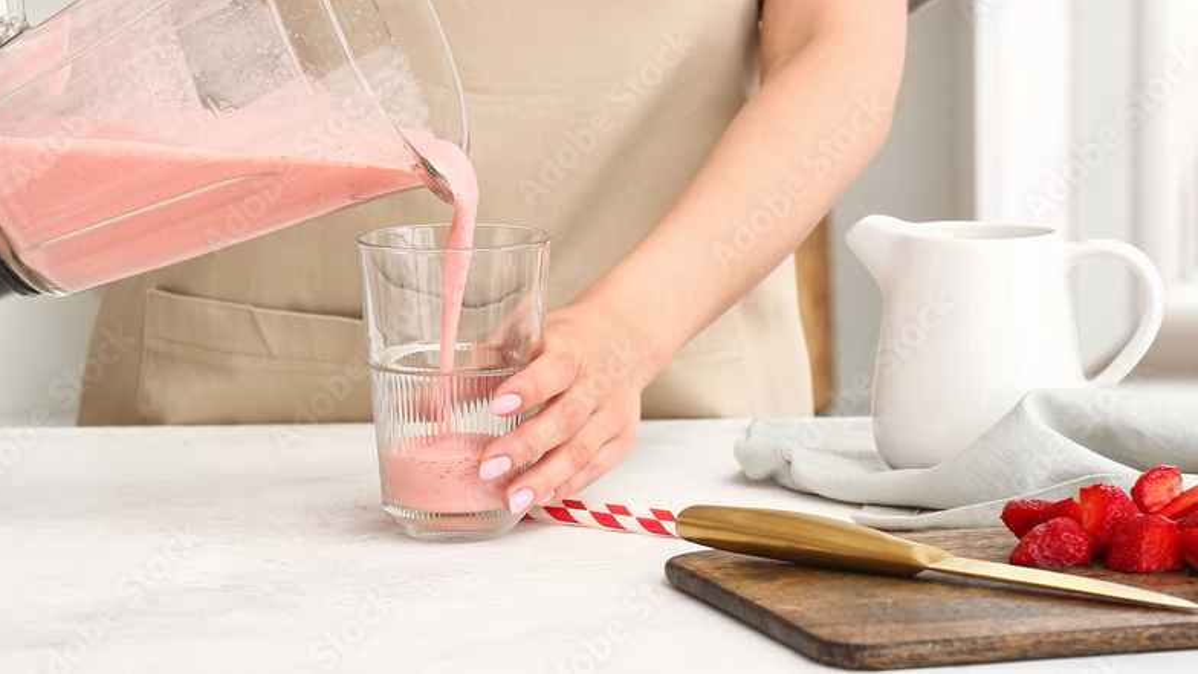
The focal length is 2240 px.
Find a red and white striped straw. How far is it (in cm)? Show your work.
Location: (607, 517)
Edges: (529, 511), (676, 523)
Size in the image = √((676 − 529)² + (523 − 511)²) = 147 px
Actual size ≈ 6.5 cm
Depth = focal length × actual size / size in the image = 2240 × 6.5 / 147 = 99.0 cm
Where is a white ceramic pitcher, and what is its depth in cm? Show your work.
Location: (978, 327)
Edges: (874, 373), (1143, 254)
Size in the image = √((1143 − 874)² + (373 − 254)²) = 294 px
Actual size ≈ 13.5 cm
Depth = focal length × actual size / size in the image = 2240 × 13.5 / 294 = 102.9 cm
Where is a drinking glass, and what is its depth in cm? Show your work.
Location: (466, 378)
Edges: (436, 537), (448, 228)
Size in the image = √((448 − 436)² + (537 − 228)²) = 309 px
Actual size ≈ 13.5 cm
Depth = focal length × actual size / size in the image = 2240 × 13.5 / 309 = 97.9 cm
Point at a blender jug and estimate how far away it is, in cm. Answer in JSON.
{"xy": [178, 95], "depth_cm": 93.3}
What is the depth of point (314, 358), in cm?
128.7
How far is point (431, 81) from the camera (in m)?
0.968
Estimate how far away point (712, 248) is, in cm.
114.7
